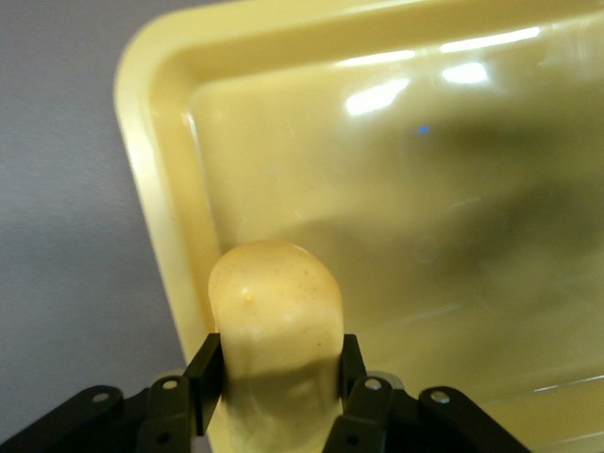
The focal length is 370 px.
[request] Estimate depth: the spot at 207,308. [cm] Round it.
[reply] 20 centimeters
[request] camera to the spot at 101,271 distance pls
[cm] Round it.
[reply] 21 centimeters
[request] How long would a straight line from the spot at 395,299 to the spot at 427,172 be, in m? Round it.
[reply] 0.08 meters
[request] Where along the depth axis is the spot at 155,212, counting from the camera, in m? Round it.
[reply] 0.18 meters
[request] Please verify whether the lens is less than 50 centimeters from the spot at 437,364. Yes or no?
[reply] yes
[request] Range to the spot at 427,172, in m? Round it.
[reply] 0.21 meters
